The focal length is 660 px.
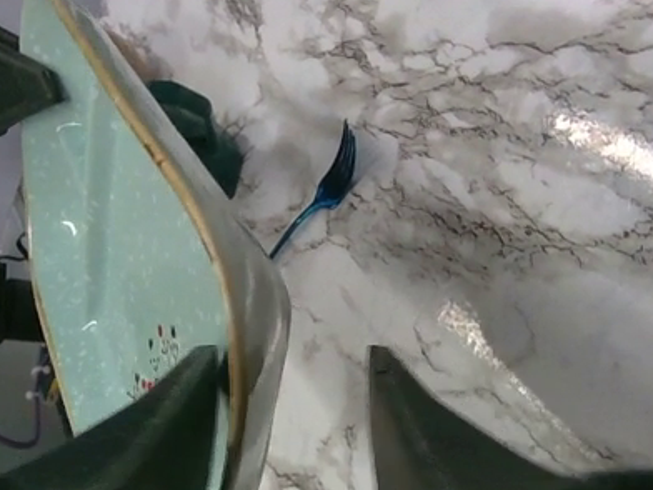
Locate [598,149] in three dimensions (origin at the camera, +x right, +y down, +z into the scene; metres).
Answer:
(0.117, -0.041, 0.284)

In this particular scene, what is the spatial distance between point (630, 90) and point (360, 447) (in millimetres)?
220

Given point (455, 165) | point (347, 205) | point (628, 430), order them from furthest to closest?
1. point (347, 205)
2. point (455, 165)
3. point (628, 430)

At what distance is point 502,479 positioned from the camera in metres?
0.07

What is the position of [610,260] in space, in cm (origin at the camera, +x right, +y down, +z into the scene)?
(11.8, 0.7, 27.1)

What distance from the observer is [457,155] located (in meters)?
0.34

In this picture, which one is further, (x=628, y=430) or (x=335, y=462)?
(x=335, y=462)

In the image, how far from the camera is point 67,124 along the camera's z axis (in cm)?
25.6

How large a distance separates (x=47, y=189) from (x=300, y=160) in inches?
7.85

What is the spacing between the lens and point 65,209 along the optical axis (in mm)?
253

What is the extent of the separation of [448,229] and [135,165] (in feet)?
0.61

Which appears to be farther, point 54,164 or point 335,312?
point 335,312

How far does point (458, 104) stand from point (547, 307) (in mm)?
120

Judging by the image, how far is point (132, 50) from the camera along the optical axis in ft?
2.02

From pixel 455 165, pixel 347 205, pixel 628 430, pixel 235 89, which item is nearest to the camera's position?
pixel 628 430

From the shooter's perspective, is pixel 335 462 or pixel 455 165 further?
pixel 335 462

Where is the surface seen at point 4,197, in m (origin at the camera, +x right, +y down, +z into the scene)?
(-0.441, -0.065, 0.889)

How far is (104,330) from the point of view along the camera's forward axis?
23.3cm

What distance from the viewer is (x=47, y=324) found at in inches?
10.10

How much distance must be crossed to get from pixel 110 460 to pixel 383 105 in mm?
328

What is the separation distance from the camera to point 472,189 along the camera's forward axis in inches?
12.98

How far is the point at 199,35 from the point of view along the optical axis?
22.59 inches

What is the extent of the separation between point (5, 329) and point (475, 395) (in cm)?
49.1
